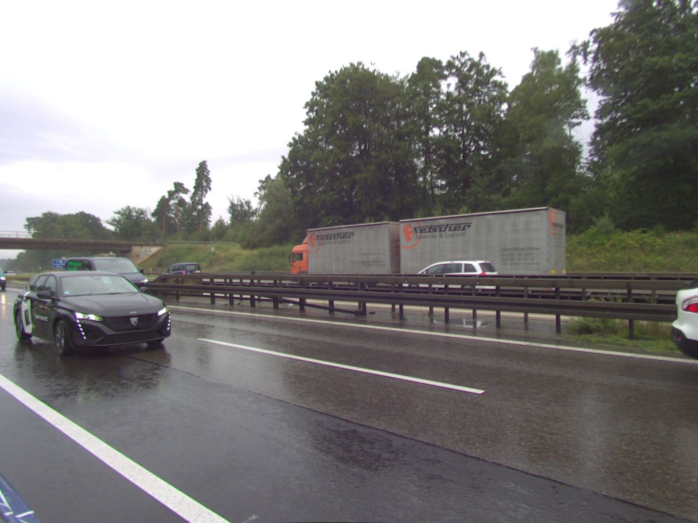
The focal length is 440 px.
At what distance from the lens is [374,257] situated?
89.5 ft

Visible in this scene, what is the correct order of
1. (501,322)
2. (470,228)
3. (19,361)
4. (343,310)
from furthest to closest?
(470,228), (343,310), (501,322), (19,361)

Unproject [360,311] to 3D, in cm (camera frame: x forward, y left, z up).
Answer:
(1289, -35, -144)

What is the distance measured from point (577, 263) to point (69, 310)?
19457 millimetres

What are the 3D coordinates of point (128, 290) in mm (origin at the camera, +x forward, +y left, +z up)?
(9056, 4675, -594)

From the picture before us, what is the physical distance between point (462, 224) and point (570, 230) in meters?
5.25

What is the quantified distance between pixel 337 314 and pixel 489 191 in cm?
4217

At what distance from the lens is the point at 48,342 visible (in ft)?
26.4

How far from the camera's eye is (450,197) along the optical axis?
5109cm

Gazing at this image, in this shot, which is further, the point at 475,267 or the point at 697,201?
the point at 697,201

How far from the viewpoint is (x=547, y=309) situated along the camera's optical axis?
9220 millimetres

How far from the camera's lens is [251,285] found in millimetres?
16179

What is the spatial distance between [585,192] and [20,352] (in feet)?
147

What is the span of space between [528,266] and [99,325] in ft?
50.0

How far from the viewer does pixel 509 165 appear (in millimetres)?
47759

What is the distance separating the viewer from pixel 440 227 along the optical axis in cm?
2413

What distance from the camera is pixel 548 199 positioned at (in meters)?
44.6

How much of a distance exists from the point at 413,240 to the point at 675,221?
25895 mm

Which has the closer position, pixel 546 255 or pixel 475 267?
pixel 475 267

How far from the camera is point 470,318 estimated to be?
1183 centimetres

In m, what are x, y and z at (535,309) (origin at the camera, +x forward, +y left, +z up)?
(9.45, -3.97, -0.99)

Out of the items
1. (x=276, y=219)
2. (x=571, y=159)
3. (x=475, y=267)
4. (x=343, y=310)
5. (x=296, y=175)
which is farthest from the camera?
(x=276, y=219)

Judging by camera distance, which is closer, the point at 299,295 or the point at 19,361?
the point at 19,361
